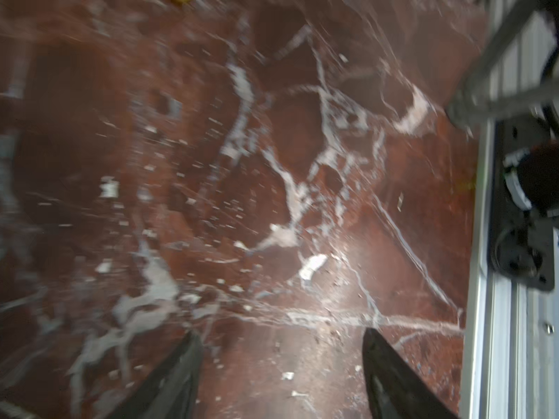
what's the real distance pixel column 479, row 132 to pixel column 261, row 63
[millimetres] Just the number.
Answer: 257
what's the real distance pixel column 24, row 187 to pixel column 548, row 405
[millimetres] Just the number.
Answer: 445
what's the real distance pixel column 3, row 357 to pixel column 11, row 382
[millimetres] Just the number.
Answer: 14
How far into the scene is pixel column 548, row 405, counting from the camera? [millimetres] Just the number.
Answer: 205
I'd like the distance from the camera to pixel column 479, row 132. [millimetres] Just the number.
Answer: 269
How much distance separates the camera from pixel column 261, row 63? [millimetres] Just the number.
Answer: 221
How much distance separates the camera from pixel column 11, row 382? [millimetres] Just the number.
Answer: 133
